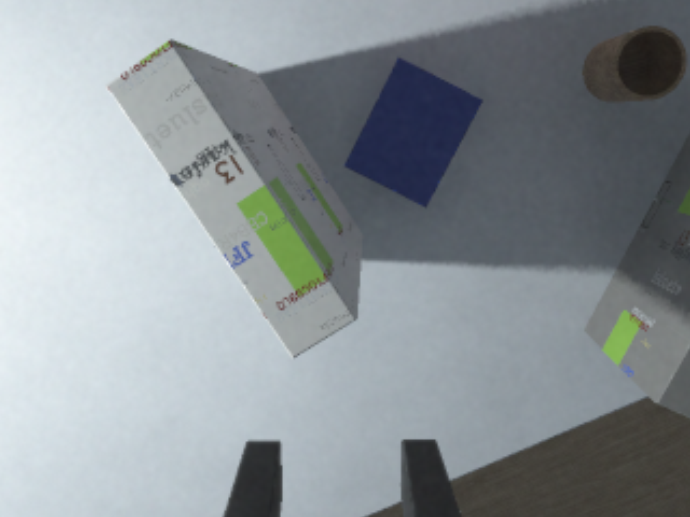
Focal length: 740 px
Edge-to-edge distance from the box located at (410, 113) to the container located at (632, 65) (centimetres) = 5.9
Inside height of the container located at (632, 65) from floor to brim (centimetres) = 4.8
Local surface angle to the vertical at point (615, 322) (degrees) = 0
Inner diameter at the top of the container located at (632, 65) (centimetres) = 3.2
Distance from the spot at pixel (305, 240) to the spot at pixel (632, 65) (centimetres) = 25.9
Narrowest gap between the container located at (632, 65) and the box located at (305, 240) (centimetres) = 15.4
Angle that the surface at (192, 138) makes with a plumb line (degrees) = 90
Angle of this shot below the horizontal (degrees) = 79
